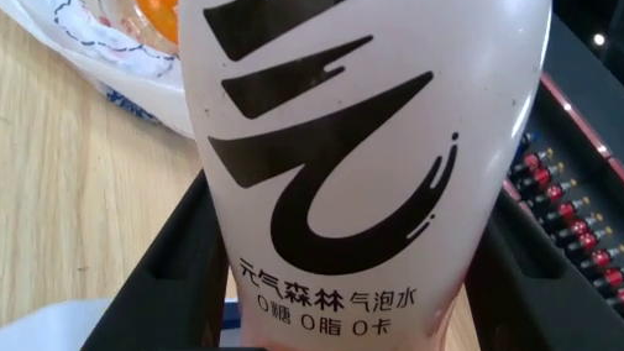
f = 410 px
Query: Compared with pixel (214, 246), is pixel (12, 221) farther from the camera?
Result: yep
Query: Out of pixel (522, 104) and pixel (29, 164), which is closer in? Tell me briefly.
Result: Pixel (522, 104) is the nearer one.
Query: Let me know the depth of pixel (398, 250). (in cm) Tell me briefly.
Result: 7.4 cm.
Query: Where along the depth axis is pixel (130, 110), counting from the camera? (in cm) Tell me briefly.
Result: Roughly 29.9 cm from the viewpoint.
